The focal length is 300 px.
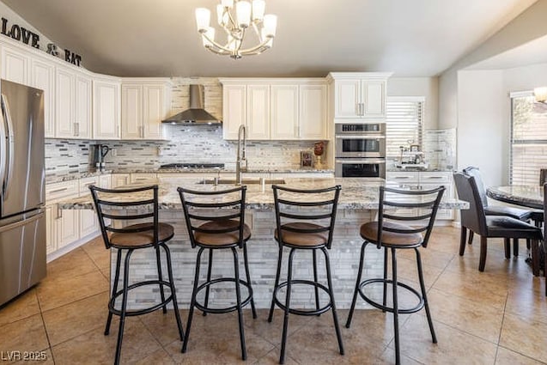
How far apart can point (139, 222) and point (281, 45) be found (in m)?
3.15

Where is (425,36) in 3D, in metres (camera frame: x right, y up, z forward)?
(2.07, 1.99, 4.03)

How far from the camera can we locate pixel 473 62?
4.34m

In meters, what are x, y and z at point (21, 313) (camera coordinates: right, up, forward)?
(-1.96, -1.02, 2.29)

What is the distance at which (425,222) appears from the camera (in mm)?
4793

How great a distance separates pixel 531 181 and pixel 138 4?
5.86 metres

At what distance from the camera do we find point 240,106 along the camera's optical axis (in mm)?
4694

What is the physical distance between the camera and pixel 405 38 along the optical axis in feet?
13.3

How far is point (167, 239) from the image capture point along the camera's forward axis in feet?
6.31

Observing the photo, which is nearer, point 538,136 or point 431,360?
point 431,360

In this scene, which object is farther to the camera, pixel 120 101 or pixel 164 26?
pixel 120 101

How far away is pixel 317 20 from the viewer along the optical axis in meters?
3.72

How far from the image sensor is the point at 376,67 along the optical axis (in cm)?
476

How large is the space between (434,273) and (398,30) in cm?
306

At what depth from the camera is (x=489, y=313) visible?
2278 mm

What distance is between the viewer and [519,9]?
3.57 meters

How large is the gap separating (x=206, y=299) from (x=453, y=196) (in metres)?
4.42

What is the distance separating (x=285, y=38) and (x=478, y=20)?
244 cm

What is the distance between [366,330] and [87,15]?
14.7ft

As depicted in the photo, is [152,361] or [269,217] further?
[269,217]

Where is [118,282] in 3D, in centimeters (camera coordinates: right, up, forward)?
(-112, -72, 213)

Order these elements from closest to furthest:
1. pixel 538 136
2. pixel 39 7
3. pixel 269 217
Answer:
pixel 269 217 < pixel 39 7 < pixel 538 136

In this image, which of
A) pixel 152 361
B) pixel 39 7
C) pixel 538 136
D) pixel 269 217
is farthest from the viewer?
pixel 538 136
